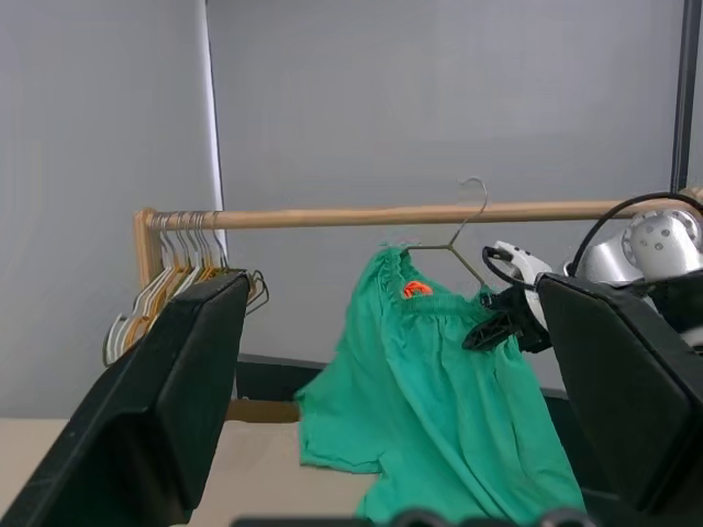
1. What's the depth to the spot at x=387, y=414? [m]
Seen from the camera, the spot at x=387, y=414 lies at a depth of 0.554 m.
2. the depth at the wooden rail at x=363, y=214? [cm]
The wooden rail at x=363, y=214 has a depth from the camera of 62.8 cm.
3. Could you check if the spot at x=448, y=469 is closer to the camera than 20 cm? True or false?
false
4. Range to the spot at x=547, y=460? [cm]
The spot at x=547, y=460 is at a depth of 43.5 cm.
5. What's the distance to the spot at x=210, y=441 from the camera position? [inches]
The spot at x=210, y=441 is at a depth of 3.1 in.
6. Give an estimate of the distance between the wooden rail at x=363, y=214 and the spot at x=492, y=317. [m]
The wooden rail at x=363, y=214 and the spot at x=492, y=317 sit about 0.246 m from each other.
